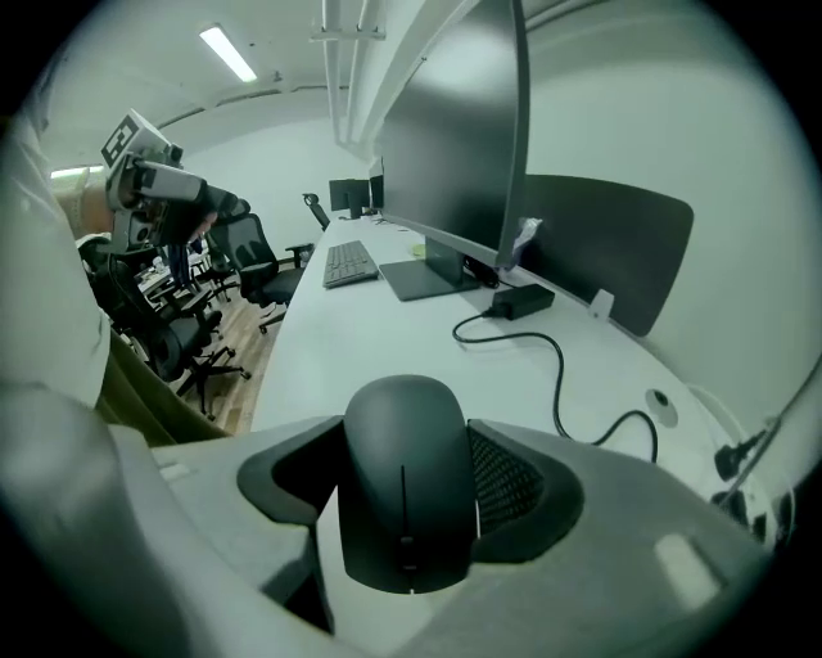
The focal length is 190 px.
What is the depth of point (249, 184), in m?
2.363
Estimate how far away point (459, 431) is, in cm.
8.4
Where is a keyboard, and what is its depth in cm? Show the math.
Location: (349, 264)
Edge pixels: (326, 268), (370, 258)
Apparent size = sqrt((370 - 326)^2 + (268 - 258)^2) = 45 px
Actual size: about 12.5 cm
Depth = focal length * actual size / apparent size = 190 * 12.5 / 45 = 52.8 cm
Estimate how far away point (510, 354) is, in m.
0.243
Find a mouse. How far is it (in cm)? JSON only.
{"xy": [406, 496], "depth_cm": 6.1}
